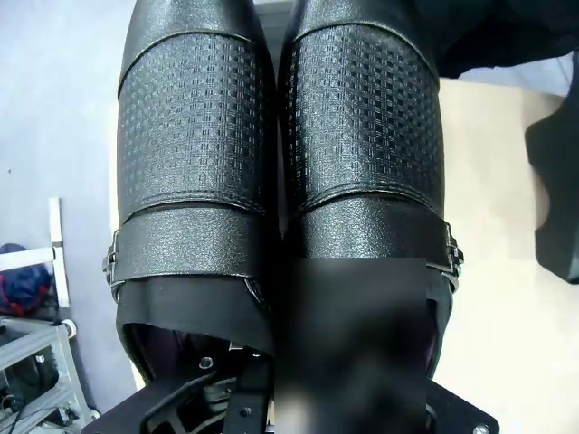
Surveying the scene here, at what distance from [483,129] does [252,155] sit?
0.323 meters

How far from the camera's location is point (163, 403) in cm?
8.3

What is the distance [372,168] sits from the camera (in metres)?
0.109

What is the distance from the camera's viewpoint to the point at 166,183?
0.348 feet

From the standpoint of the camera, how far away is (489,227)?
1.058 ft

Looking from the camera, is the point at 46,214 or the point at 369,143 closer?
the point at 369,143

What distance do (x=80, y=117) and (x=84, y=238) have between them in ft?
1.836

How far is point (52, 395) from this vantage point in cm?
98.9

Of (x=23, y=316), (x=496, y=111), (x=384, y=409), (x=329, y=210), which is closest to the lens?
(x=384, y=409)

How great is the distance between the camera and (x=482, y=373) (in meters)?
0.326

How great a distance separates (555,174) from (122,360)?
1.608m

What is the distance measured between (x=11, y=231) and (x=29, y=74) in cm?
86.0

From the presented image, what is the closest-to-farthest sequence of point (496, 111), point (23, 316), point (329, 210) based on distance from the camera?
point (329, 210), point (496, 111), point (23, 316)

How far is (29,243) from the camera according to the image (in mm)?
1277

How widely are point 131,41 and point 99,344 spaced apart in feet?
5.085

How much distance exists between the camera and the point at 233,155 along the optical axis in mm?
111

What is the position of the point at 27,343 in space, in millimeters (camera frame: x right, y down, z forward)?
(-1035, 479, 937)

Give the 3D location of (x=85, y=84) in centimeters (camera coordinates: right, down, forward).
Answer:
(-96.1, -65.0, 124.6)

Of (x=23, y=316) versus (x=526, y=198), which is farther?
(x=23, y=316)

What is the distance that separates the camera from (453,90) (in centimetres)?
32.1

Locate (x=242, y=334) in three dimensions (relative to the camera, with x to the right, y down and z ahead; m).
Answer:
(-0.014, 0.035, 0.098)

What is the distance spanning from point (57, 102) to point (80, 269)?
32.63 inches
